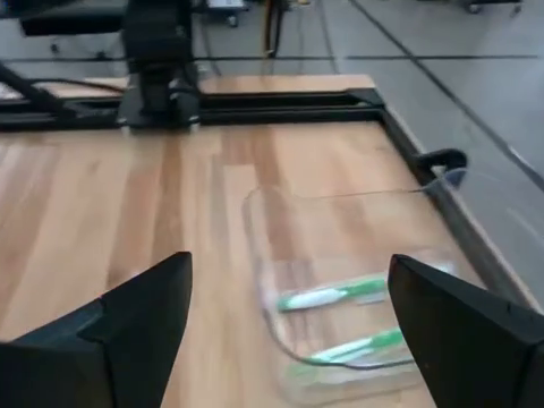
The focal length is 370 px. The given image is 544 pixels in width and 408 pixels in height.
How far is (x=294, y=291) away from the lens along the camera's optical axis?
0.381m

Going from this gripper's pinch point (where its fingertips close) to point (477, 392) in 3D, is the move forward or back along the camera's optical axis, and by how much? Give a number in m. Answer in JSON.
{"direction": "back", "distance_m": 0.038}

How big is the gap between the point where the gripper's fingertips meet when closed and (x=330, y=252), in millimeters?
323

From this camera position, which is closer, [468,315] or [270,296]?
[468,315]

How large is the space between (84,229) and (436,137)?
87.28 inches

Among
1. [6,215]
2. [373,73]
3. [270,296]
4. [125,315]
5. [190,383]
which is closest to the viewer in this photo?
[125,315]

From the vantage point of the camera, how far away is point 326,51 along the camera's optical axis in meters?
3.076

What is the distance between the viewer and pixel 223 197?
0.477 metres

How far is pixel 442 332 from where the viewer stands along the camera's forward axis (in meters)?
0.082

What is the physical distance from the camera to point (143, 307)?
7.0 cm

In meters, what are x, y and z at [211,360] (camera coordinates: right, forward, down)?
(-0.054, 0.323, 0.139)

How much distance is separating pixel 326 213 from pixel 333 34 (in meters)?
3.348

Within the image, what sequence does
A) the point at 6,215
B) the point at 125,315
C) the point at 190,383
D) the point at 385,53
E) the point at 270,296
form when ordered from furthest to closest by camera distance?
the point at 385,53
the point at 6,215
the point at 270,296
the point at 190,383
the point at 125,315

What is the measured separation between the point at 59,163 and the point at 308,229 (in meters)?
0.358

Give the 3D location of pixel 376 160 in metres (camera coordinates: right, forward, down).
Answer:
(0.157, 0.560, -0.066)

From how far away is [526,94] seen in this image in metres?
2.713

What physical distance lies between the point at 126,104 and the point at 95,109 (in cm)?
5.3

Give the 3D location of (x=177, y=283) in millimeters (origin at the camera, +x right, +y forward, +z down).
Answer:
(-23, 89, 20)

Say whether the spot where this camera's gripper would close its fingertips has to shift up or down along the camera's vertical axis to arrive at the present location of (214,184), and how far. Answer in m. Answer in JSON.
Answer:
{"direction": "up", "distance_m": 0.046}

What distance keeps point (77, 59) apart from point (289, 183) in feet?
8.905

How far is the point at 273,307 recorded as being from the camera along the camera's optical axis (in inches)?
14.43

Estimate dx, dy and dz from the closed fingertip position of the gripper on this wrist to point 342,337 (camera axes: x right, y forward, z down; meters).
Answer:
(0.061, 0.241, 0.107)

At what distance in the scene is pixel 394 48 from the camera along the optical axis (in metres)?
3.225

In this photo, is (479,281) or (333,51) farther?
(333,51)

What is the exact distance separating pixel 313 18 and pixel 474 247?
376.2 centimetres

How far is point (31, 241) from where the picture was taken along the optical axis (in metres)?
0.401

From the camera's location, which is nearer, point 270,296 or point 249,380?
point 249,380
